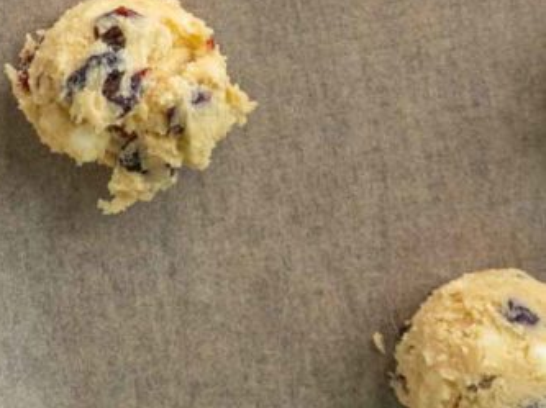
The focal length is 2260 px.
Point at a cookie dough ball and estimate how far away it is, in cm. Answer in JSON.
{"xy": [128, 92], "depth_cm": 49.7}
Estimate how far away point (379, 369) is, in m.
0.511
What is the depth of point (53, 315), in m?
0.509
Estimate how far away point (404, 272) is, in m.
0.513
